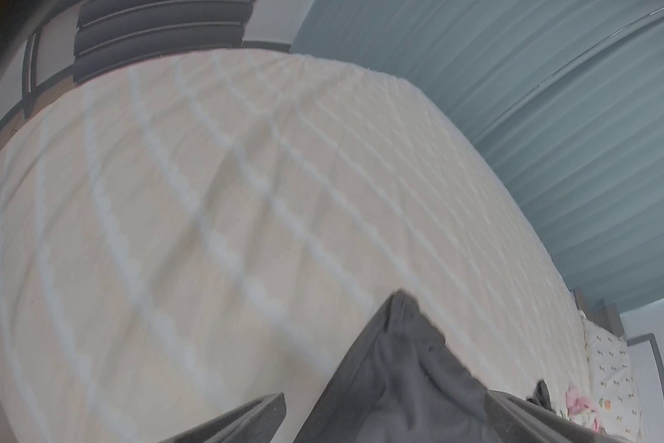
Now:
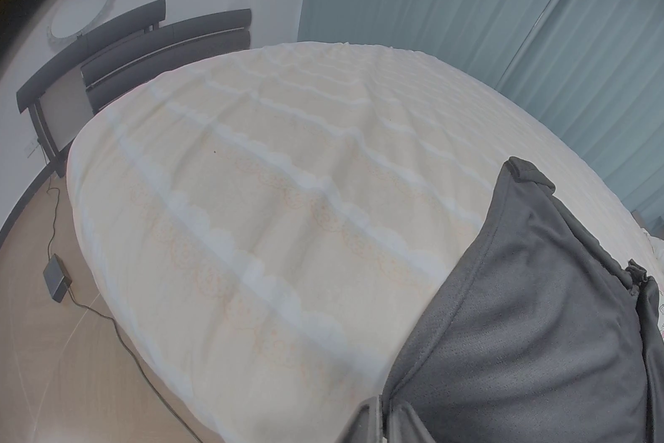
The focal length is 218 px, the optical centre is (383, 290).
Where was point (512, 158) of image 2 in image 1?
[389, 305]
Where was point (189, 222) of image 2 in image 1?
out of view
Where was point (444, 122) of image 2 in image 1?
[325, 222]
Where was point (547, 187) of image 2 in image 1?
[424, 352]
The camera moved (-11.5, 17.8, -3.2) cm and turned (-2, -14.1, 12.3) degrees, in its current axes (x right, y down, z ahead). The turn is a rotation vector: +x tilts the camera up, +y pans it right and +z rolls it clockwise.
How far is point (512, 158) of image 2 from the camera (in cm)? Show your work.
Match in image 1: (389, 305)
Lens distortion: too large to triangulate
Estimated depth ~ 24.0 cm
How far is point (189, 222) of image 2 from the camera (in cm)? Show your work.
Match in image 1: out of view, so can't triangulate
Estimated depth ~ 10.7 cm
